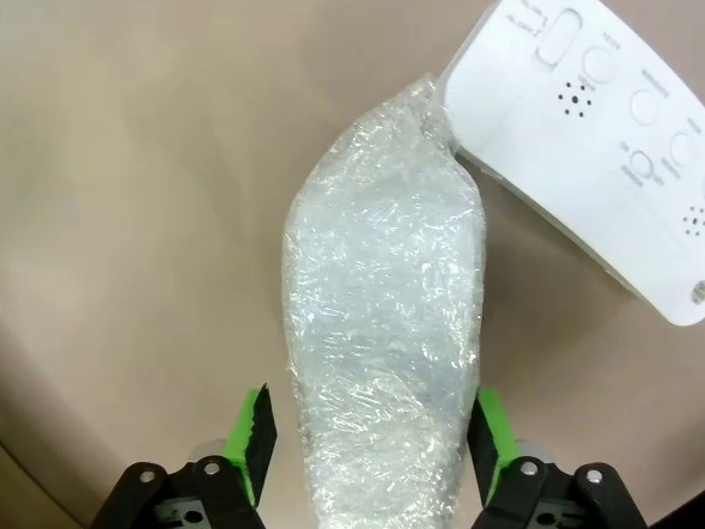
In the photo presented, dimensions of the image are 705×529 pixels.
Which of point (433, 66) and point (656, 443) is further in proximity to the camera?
point (656, 443)

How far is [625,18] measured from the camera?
140 mm

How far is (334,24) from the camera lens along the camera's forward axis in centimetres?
15.8

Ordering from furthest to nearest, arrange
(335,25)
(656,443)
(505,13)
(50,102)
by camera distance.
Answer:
(656,443) > (50,102) > (335,25) > (505,13)

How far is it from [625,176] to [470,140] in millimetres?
54

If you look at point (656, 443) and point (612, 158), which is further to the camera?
point (656, 443)

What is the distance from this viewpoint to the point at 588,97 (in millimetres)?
114

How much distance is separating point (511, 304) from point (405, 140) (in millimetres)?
104

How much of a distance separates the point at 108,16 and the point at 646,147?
23.4 cm

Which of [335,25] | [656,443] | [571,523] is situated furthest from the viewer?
[656,443]

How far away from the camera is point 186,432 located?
23.2cm

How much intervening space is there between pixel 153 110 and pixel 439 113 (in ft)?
0.431

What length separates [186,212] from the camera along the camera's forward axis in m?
0.189

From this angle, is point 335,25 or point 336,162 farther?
point 335,25

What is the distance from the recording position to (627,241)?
0.412 feet

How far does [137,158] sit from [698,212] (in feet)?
0.773

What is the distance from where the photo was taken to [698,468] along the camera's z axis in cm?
20.4

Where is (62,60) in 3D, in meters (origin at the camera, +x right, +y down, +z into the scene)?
(-0.149, -0.107, 0.170)

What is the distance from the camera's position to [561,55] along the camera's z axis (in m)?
0.111

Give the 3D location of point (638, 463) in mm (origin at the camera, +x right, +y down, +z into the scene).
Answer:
(178, 121, 206)

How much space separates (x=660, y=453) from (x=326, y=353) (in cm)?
23.5

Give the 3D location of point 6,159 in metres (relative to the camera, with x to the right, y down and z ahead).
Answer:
(-0.202, -0.064, 0.191)

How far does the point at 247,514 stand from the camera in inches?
3.33
